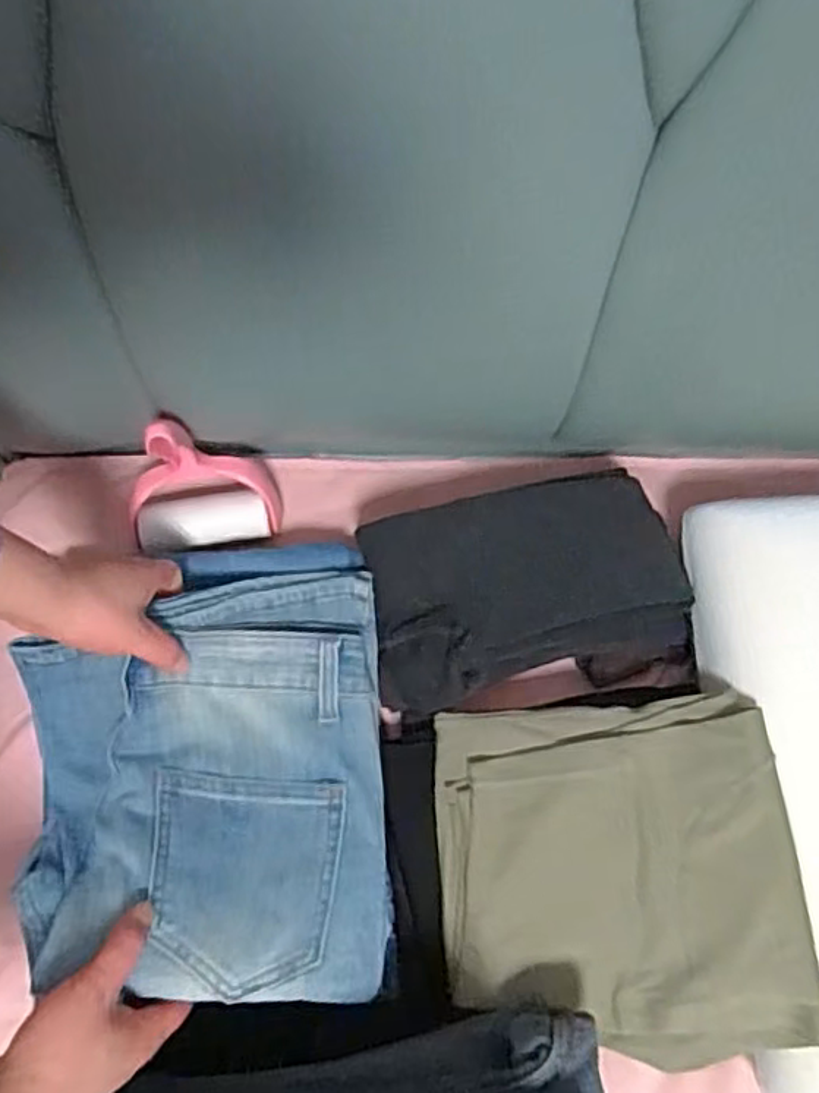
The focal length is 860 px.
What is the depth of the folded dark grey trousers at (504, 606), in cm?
62.7
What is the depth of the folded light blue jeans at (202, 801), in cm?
56.2
